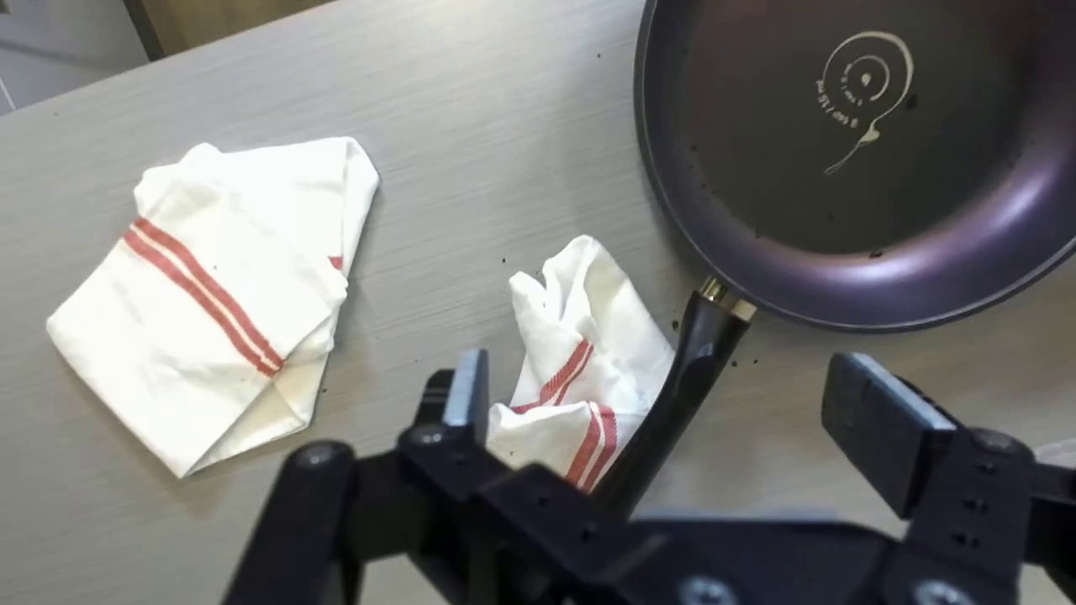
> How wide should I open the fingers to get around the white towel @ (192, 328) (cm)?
About 16 centimetres, judging by the image.
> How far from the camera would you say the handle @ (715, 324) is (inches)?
Depth: 15 inches.
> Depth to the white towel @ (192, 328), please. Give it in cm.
The depth is 44 centimetres.
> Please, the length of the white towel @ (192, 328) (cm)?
It comes to about 26 centimetres.
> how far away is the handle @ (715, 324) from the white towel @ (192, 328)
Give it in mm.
That's roughly 361 millimetres.
